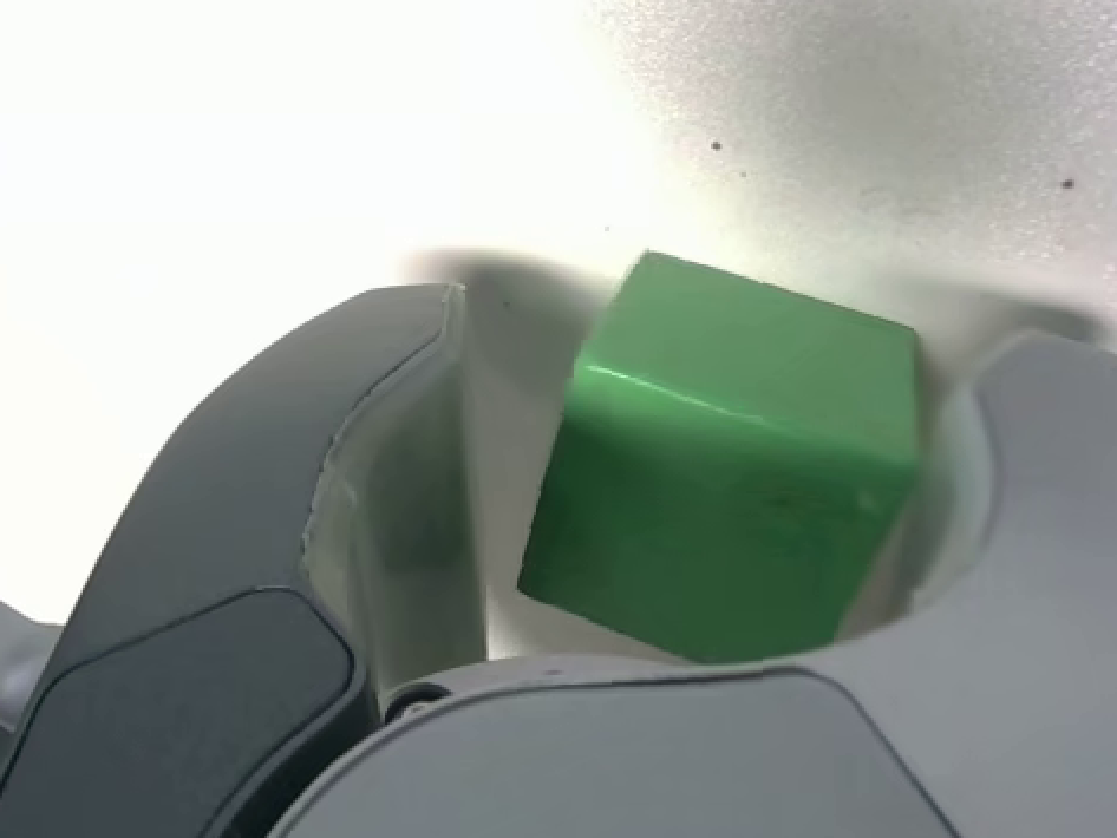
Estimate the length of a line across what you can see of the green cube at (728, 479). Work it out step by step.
True size ≈ 5.3 cm
Edges: (677, 652), (786, 290)
Apparent size = √((786 - 677)² + (652 - 290)²) = 378 px
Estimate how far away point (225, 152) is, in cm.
16.6
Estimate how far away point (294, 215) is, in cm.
16.6
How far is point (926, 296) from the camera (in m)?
0.131
